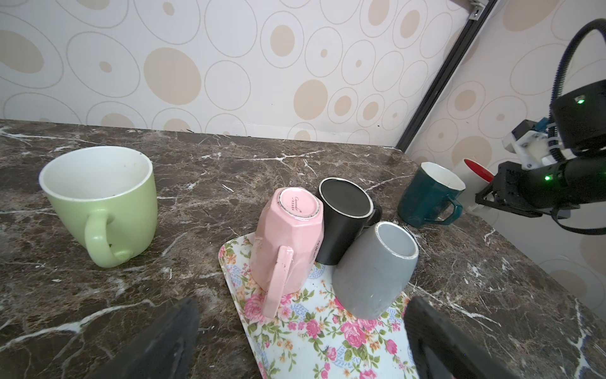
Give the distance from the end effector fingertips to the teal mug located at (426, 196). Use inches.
15.4 inches
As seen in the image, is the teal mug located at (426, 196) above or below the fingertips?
above
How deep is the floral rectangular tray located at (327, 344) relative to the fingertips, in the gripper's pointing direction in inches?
3.1 inches
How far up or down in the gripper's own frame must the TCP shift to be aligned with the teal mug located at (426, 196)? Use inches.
4.1 inches down
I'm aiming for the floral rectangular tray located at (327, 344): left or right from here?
right
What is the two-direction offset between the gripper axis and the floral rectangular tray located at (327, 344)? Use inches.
1.3 inches to the right; 6.5 inches down
